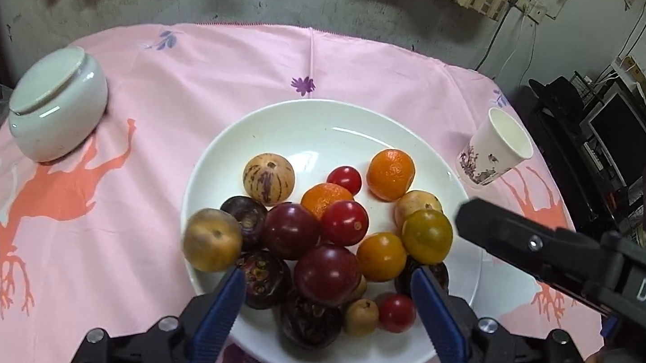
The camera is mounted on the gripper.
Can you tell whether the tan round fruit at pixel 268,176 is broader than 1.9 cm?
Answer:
yes
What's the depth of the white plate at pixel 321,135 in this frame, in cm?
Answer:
27.4 cm
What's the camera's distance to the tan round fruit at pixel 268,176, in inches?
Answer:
8.0 in
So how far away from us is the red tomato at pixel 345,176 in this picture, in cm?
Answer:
23.4 cm
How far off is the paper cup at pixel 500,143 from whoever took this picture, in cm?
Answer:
24.4 cm
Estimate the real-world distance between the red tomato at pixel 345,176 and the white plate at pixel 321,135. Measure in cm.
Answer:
6.4 cm
